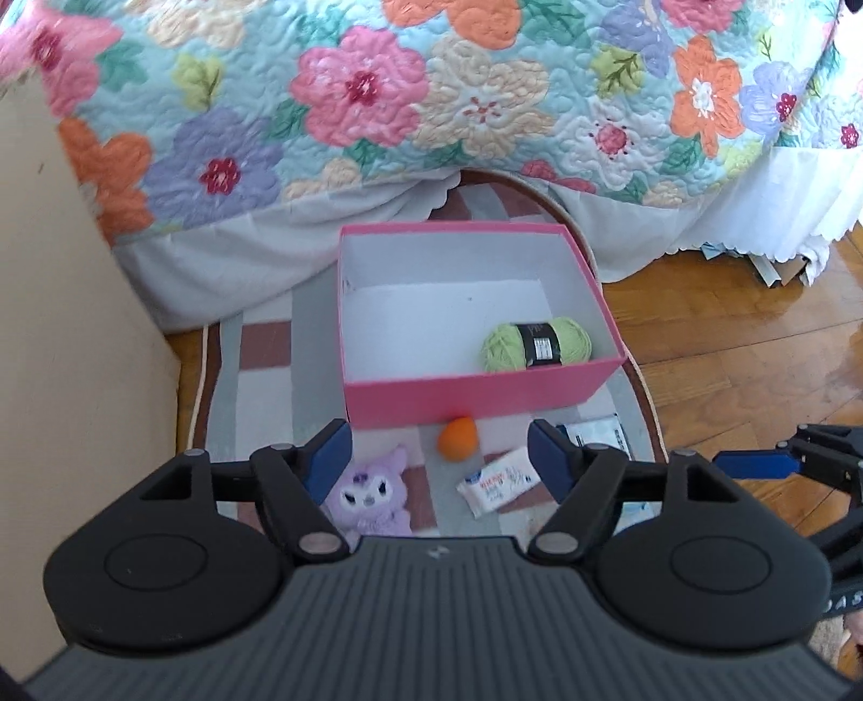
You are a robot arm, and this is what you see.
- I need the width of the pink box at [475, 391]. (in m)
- 0.326 m.
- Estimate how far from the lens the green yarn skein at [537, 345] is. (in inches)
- 16.9 in.
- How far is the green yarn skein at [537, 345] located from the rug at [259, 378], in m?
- 0.321 m.
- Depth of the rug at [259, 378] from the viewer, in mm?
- 444 mm.
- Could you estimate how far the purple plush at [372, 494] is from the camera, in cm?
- 35.1 cm.
